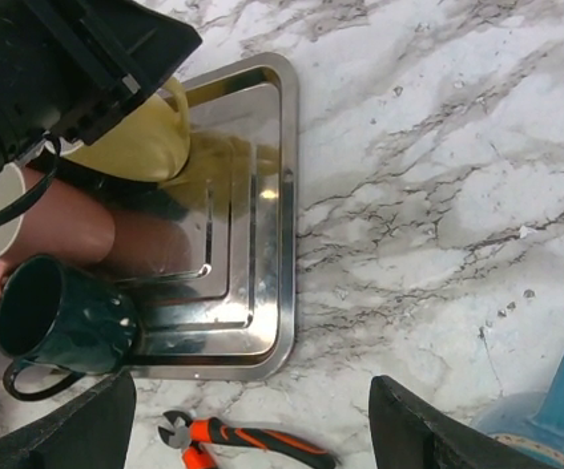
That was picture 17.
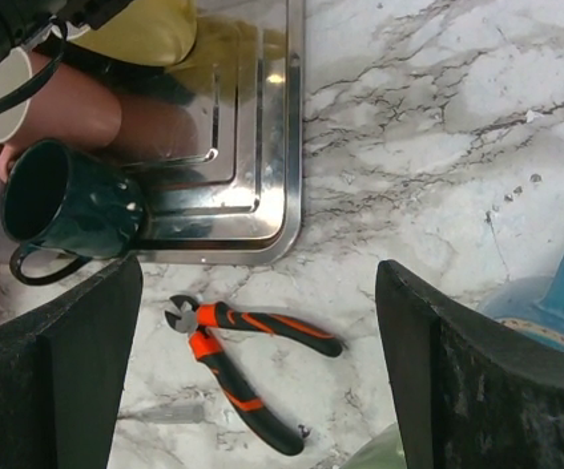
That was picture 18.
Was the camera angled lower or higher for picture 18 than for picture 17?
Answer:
lower
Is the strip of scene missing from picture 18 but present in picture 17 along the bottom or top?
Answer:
top
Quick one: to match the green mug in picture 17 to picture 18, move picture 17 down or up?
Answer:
up
